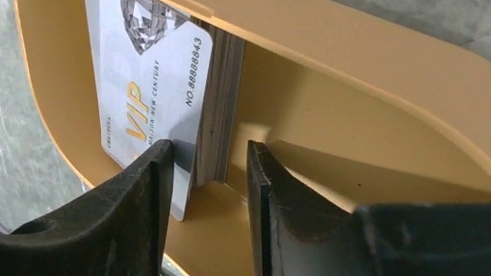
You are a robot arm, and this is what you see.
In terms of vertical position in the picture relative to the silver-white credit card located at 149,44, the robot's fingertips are further down.
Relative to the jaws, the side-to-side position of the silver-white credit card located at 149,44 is 19 mm to the left.
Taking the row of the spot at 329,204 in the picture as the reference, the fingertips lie above it.
